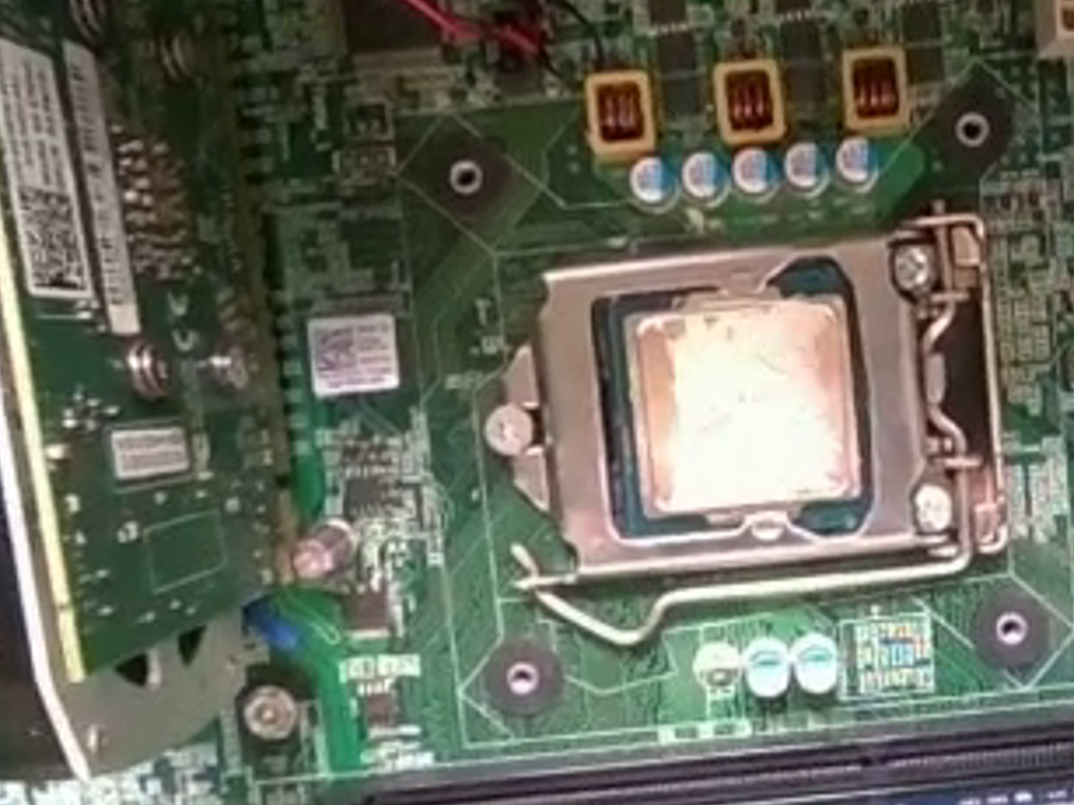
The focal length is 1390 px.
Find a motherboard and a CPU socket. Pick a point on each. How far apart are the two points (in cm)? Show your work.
Motherboard: at (603, 243), depth ~ 20.4 cm
CPU socket: at (757, 407), depth ~ 20.4 cm
Offset across the image ~ 3.3 cm
Depth offset = 20.4 - 20.4 = 0.0 cm
Total distance = sqrt(offset across the image**2 + depth offset**2) = sqrt(3.3**2 + 0.0**2) = 3.3 cm
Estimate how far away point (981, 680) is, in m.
0.213
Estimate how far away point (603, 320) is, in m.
0.203
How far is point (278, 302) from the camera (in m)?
0.207
